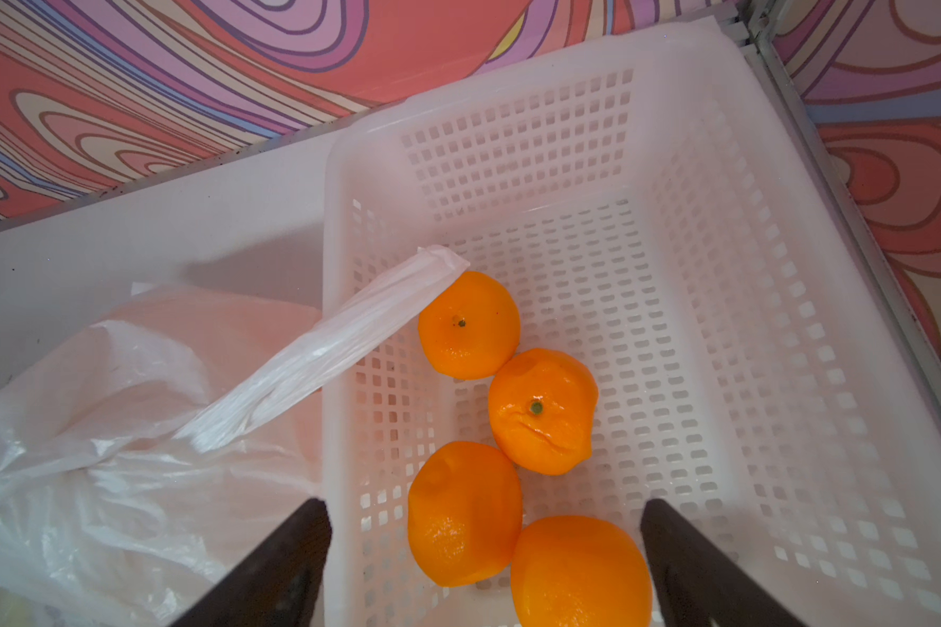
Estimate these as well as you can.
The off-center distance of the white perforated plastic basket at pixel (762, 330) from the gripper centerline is 6.3 inches to the right.
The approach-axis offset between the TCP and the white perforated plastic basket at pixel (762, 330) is 4.7 inches.
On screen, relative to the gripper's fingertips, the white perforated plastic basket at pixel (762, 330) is higher.
